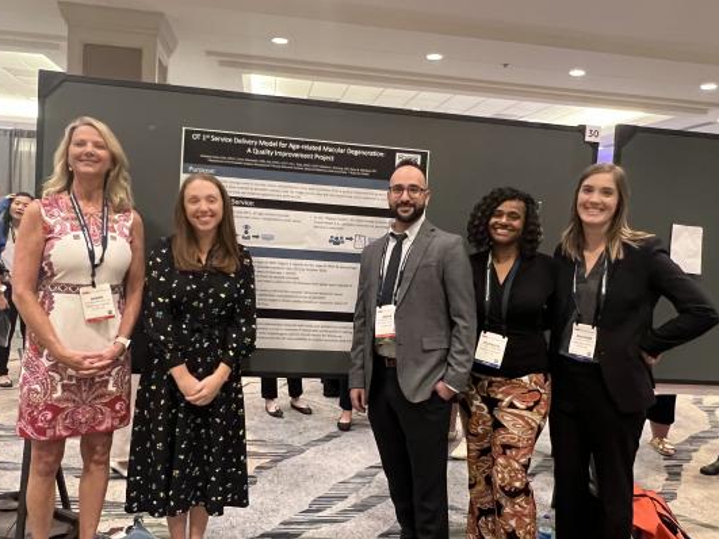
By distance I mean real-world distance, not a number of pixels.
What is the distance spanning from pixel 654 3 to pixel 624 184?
334cm

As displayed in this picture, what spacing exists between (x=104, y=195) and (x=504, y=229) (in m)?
1.36

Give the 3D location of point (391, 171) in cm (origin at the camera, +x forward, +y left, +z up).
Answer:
(226, -13, 39)

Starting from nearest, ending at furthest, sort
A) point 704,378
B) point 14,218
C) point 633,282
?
point 633,282
point 704,378
point 14,218

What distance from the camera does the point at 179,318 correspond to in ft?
6.39

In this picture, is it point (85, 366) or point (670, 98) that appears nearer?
point (85, 366)

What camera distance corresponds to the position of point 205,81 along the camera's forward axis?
7.51 m

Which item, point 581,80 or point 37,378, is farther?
point 581,80

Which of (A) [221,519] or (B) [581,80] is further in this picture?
(B) [581,80]

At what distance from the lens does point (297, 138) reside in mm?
2203

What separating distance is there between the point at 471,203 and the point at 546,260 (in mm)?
443

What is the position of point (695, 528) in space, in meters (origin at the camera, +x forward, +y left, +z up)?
(2.74, -1.61, -1.24)

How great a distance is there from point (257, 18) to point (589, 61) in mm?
3376

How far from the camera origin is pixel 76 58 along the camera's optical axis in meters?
4.94

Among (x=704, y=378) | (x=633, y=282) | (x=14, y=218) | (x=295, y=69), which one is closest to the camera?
(x=633, y=282)

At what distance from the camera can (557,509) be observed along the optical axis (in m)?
2.02

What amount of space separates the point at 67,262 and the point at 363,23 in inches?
158

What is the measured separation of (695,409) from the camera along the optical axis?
15.9 feet

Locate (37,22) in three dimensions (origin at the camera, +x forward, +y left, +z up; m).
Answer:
(5.35, 2.96, 2.27)

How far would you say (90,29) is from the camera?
496cm

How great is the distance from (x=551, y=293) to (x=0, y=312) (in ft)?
12.8

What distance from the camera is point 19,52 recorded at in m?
6.24

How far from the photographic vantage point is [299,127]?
7.23ft
